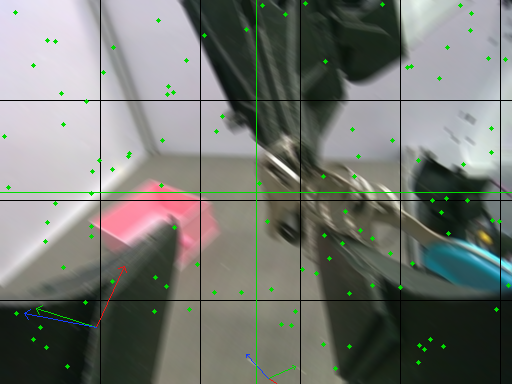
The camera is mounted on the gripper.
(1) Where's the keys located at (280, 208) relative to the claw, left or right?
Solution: Right.
